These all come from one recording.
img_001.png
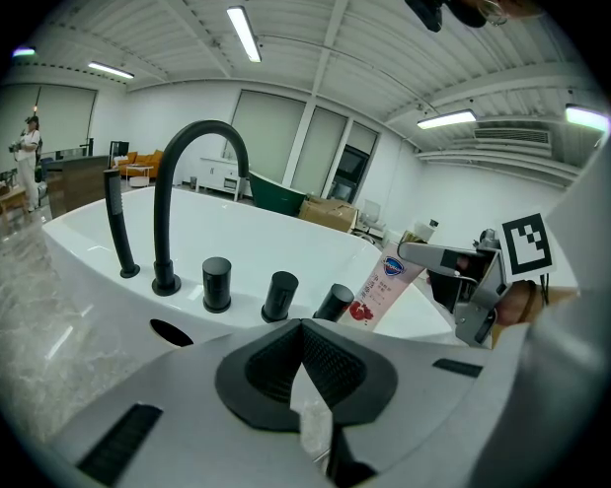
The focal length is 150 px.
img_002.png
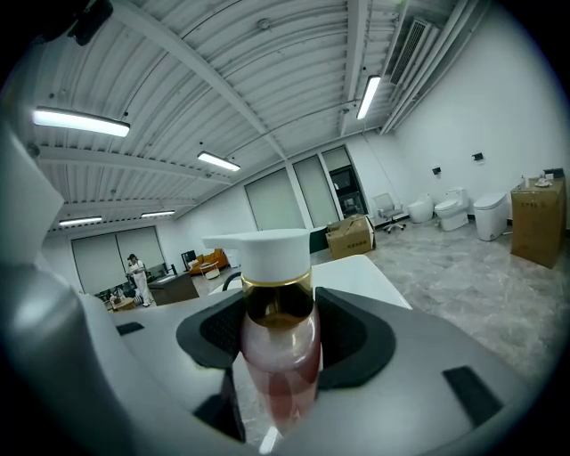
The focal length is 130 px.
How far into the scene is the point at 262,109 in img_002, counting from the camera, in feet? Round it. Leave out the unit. 6
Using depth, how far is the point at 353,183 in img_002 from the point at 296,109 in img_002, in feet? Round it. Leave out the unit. 8
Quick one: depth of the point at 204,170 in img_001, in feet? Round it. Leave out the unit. 8
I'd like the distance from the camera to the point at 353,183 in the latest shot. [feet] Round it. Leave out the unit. 12
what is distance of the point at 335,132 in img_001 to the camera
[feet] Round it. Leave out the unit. 10
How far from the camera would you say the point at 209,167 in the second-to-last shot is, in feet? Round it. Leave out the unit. 8
